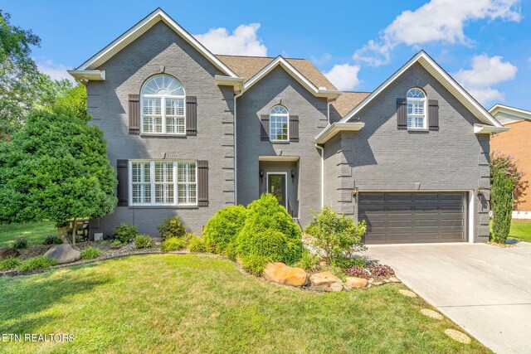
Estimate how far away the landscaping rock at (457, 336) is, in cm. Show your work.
Edge pixels: (444, 330), (471, 342)
Real size ≈ 43.0 cm
Size in the image = √((471 - 444)² + (342 - 330)²) = 30 px
Focal length ≈ 250 px
Distance = focal length · real size / size in the image = 250 · 43.0 / 30 = 358.3 cm
